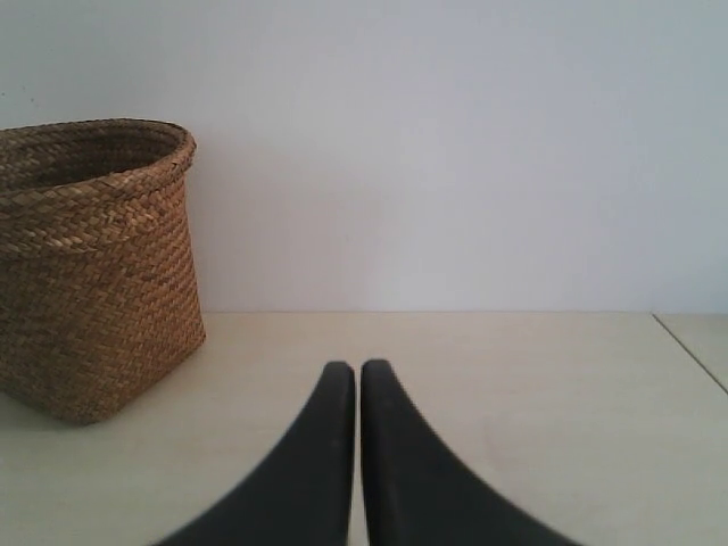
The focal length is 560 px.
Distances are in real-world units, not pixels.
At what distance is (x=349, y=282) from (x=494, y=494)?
2.033ft

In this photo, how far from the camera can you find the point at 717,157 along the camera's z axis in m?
0.613

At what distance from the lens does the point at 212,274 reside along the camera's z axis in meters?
0.687

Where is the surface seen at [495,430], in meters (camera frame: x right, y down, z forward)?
(0.120, 0.164, 0.508)

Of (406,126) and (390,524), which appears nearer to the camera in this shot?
(390,524)

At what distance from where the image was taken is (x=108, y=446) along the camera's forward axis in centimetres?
49.3

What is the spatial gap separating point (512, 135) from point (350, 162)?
0.579 feet

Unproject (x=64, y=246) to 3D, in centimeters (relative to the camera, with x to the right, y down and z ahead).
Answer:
(-22.8, -0.2, 43.2)

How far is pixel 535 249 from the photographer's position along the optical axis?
66.6cm

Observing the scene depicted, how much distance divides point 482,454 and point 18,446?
401 mm

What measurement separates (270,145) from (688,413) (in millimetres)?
493

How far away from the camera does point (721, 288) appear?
68.6 centimetres

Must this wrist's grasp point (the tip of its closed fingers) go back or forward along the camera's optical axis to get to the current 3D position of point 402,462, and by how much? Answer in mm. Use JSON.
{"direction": "back", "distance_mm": 43}

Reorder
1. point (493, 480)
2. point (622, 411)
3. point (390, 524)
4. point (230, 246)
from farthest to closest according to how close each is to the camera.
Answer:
point (230, 246)
point (622, 411)
point (493, 480)
point (390, 524)

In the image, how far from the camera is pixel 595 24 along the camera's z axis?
553mm

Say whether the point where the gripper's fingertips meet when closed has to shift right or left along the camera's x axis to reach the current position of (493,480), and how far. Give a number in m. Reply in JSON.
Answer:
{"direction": "right", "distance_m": 0.106}

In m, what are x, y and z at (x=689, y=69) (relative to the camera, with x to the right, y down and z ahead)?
(0.331, -0.180, 0.571)

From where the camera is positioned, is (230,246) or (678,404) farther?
(230,246)

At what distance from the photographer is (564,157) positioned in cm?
61.4

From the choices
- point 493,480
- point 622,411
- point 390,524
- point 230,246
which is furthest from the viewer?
point 230,246

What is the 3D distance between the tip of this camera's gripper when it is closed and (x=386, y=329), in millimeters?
556

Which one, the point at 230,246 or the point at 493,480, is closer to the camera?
the point at 493,480

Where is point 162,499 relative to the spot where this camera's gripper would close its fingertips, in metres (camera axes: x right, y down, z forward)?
(-0.154, 0.162, 0.317)

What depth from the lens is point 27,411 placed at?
536 millimetres

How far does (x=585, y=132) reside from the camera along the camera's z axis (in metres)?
0.602

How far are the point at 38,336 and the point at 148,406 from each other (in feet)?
0.415

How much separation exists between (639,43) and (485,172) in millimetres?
193
